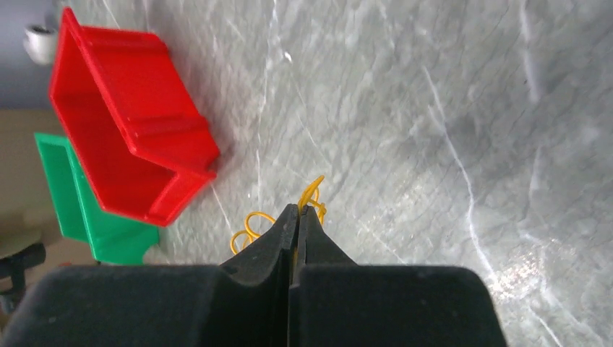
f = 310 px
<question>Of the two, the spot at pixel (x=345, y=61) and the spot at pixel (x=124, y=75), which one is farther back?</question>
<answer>the spot at pixel (x=124, y=75)</answer>
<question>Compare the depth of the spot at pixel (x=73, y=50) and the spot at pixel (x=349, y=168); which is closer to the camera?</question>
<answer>the spot at pixel (x=349, y=168)</answer>
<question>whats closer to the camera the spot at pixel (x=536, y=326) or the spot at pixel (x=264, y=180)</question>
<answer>the spot at pixel (x=536, y=326)</answer>
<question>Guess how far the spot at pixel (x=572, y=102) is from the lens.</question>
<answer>around 14.1 cm</answer>
